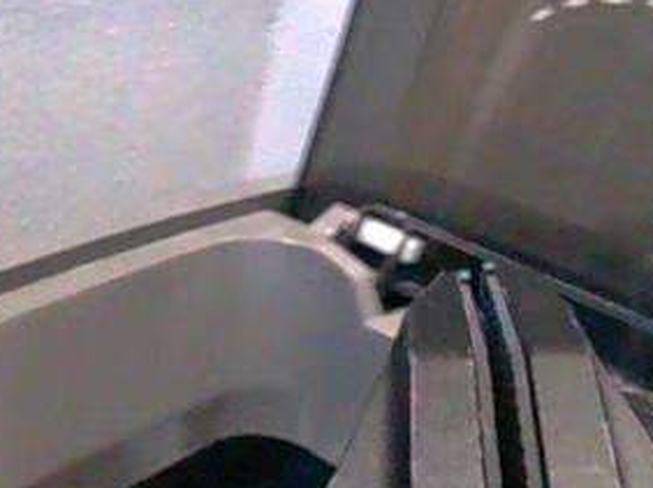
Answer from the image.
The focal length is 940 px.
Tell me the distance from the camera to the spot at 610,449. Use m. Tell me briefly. About 0.078 m from the camera.
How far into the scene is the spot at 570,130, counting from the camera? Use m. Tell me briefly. The spot at 570,130 sits about 0.366 m away.
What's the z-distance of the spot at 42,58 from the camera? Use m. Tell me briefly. Around 0.464 m.
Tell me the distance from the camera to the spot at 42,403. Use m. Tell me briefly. The spot at 42,403 sits about 0.311 m away.
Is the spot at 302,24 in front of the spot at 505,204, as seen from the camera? no
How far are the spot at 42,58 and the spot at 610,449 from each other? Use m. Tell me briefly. Looks like 0.433 m.
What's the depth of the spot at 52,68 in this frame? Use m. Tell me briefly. Roughly 0.472 m from the viewpoint.
